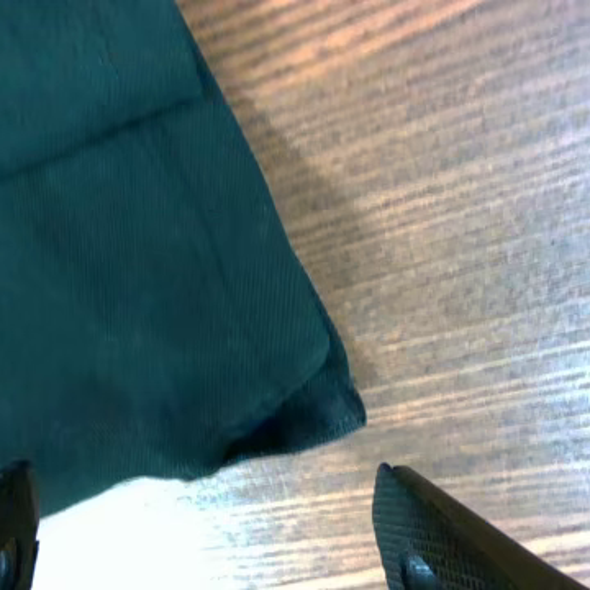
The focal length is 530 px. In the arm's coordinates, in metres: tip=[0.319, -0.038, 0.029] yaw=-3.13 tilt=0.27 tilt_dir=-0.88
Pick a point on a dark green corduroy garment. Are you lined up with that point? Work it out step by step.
Dark green corduroy garment: at (5, 285)
Where the gripper would land: (244, 402)
Error right in the picture ≈ -0.063 m
Error up in the picture ≈ 0.027 m
Picture right, in the arm's axes = (cos(yaw), sin(yaw)) = (cos(-3.13), sin(-3.13)) = (-1.000, -0.012)
Picture up, in the arm's axes = (-sin(yaw), cos(yaw)) = (0.012, -1.000)
Move = error right × picture right + error up × picture up = -0.063 × (-1.000, -0.012) + 0.027 × (0.012, -1.000) = (0.063, -0.026) m
Goal = tip + move = (0.319, -0.038) + (0.063, -0.026) = (0.382, -0.064) m
Distance to move = √(0.063² + (-0.026)²) = 0.068 m
Lined up (within 0.02 m)? 0.068 ≥ 0.02, so no
